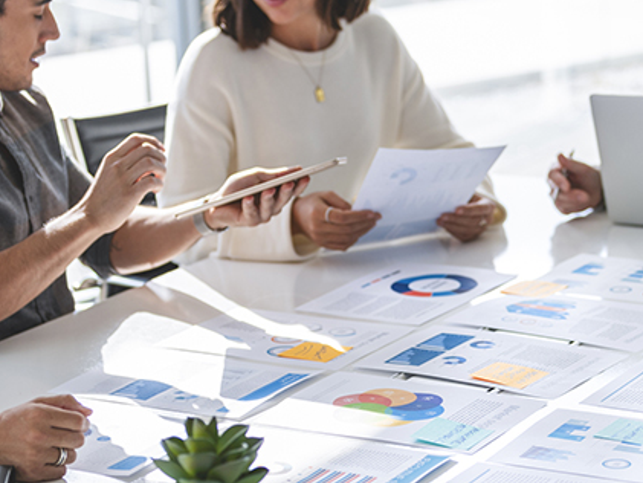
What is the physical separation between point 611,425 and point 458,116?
4.41 metres

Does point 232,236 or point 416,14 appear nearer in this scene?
point 232,236

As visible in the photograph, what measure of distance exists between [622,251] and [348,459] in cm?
115

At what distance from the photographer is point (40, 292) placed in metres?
1.87

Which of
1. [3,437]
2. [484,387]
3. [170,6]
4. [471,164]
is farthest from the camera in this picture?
[170,6]

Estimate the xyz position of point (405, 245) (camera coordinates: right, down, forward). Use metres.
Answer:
(0.19, 0.01, 2.38)

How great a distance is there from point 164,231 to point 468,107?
12.1ft

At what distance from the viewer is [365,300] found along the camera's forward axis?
1.97 m

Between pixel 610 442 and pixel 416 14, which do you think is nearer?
pixel 610 442

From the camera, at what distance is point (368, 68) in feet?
8.67

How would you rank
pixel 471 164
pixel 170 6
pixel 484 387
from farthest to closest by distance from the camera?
1. pixel 170 6
2. pixel 471 164
3. pixel 484 387

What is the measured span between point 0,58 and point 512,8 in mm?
3588

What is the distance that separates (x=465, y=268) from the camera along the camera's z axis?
7.07ft

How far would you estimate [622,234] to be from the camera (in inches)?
93.4

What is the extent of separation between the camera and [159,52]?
197 inches

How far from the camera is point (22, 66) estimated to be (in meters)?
1.93

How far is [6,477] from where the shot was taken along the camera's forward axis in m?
1.21

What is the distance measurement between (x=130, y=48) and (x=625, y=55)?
234 centimetres

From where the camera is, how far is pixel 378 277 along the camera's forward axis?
2.12m

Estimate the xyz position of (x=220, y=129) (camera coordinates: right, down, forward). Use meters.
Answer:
(-0.23, -0.26, 2.41)

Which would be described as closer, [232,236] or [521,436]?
[521,436]

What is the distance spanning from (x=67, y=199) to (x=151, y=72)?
2.91 m

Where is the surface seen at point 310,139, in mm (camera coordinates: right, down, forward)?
(-26, -246, 2516)
